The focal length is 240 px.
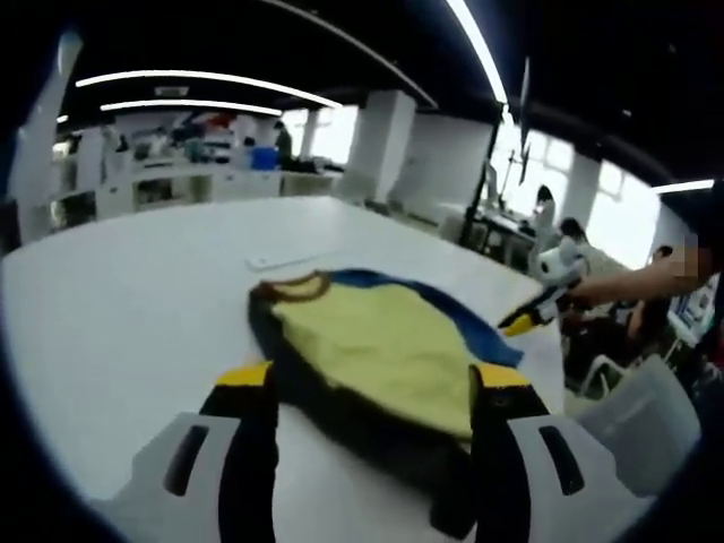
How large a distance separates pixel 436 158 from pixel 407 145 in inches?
25.02

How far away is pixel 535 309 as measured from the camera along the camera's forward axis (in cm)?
32.7

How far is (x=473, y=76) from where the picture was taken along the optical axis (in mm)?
2672

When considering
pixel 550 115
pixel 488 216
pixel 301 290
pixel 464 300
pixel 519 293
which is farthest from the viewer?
pixel 550 115

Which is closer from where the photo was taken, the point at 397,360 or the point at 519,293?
the point at 397,360

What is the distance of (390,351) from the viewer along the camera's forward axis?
0.983 feet

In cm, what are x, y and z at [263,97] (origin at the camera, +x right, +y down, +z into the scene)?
(-276.4, -428.2, 455.2)

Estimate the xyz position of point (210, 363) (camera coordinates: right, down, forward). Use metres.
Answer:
(-0.180, 0.109, 0.210)

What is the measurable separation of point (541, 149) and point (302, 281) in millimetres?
4997

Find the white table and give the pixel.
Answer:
[126, 294]

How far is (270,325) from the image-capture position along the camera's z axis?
29.4 centimetres

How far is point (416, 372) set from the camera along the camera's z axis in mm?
263

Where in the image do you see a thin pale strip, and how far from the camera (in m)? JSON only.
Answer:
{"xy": [285, 260], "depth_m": 0.482}

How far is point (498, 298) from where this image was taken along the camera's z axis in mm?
540

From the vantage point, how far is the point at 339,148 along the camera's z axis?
15.811 feet

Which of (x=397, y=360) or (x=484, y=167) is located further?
(x=484, y=167)

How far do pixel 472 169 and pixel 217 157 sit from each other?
5363 millimetres

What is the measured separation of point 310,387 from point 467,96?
4.993 meters

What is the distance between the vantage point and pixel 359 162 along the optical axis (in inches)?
172.36
